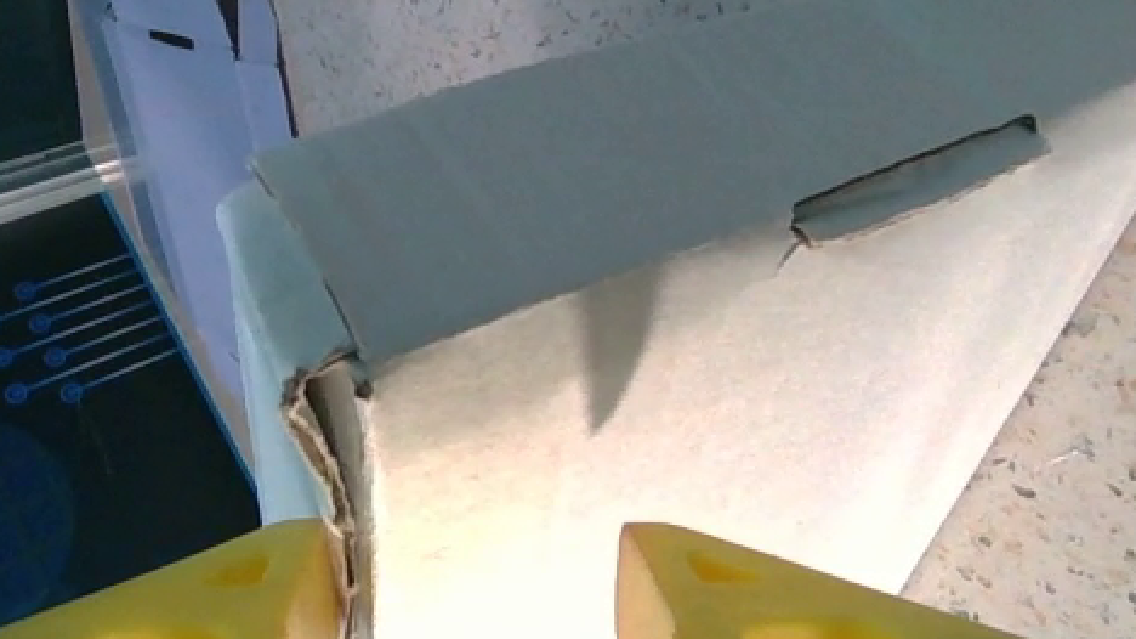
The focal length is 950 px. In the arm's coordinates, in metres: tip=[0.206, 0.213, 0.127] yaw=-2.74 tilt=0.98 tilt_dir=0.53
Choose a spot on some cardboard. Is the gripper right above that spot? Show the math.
Cardboard: pixel (736, 280)
Going straight down, the gripper lands at: (667, 467)
Gap right in the picture ~ 0.000 m
Gap up in the picture ~ 0.022 m
Picture right, in the arm's axes = (cos(yaw), sin(yaw)) = (cos(-2.74), sin(-2.74)) = (-0.920, -0.391)
Picture up, in the arm's axes = (-sin(yaw), cos(yaw)) = (0.391, -0.920)
Move = gap right * picture right + gap up * picture up = 0.000 * (-0.920, -0.391) + 0.022 * (0.391, -0.920) = (0.009, -0.020) m
Target = tip + move = (0.206, 0.213) + (0.009, -0.020) = (0.215, 0.193) m
Length of the move = sqrt(0.009**2 + (-0.020)**2) = 0.022 m
Lined up (within 0.02 m)? 0.022 >= 0.02, so no
